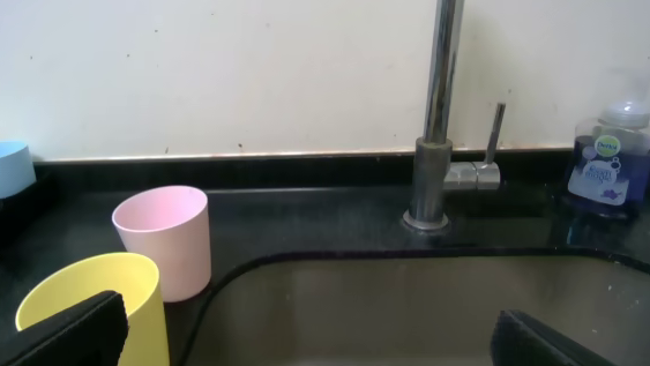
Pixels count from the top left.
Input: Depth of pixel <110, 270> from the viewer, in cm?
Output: 25.1 centimetres
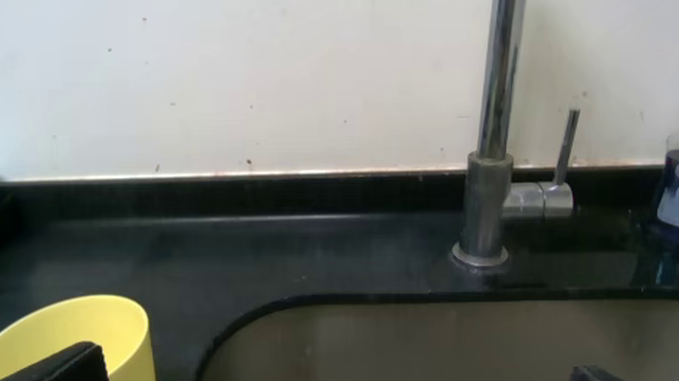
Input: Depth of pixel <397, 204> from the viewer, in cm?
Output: 49.1 centimetres
